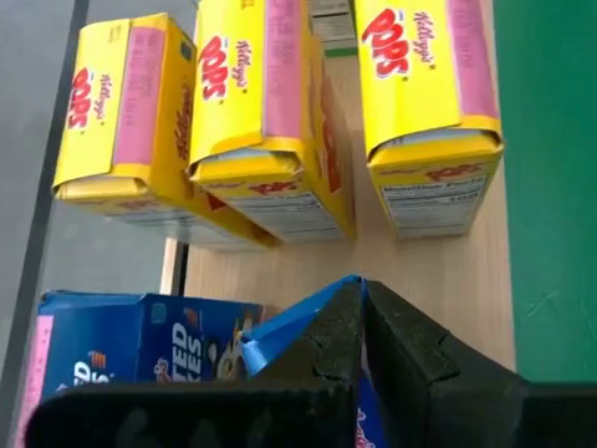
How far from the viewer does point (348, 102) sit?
0.852 feet

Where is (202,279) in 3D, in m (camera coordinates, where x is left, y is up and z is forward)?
(0.061, -0.035, 0.261)

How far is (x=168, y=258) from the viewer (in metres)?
0.315

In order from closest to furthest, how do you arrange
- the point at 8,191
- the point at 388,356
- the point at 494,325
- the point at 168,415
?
the point at 168,415 < the point at 388,356 < the point at 494,325 < the point at 8,191

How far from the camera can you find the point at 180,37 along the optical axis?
0.163 metres

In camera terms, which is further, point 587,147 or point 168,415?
point 587,147

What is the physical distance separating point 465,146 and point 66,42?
6.182 ft

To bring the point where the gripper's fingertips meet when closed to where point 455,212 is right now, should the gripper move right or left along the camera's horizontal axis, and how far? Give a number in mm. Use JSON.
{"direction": "right", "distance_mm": 51}

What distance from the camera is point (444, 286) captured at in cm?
21.9

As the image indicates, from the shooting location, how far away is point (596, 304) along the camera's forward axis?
0.232 meters

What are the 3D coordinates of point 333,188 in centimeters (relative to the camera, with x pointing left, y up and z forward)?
(-1.6, 1.5, 17.5)

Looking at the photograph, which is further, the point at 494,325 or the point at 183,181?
the point at 494,325

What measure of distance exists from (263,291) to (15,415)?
1.454m

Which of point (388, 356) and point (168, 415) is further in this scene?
point (388, 356)

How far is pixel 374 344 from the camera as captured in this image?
0.086 m

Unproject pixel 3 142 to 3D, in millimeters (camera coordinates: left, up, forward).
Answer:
(1097, 303, 1566)

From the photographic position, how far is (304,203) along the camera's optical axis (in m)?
0.162

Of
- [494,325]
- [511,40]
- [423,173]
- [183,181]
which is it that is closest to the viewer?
[423,173]

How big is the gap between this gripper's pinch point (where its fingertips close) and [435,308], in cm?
12.7

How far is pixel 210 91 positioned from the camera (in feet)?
0.448

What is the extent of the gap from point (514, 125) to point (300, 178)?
0.680ft

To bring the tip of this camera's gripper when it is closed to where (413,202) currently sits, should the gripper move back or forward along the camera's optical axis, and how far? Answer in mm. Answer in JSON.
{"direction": "forward", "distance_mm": 47}

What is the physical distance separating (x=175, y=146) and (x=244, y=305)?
86mm

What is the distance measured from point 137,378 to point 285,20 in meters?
0.126

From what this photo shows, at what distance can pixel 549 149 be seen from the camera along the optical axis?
0.259 meters

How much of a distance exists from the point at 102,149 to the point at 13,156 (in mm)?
1715

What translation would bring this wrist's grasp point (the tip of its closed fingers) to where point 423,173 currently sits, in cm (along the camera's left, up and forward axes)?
(-2.3, 3.6, 1.8)
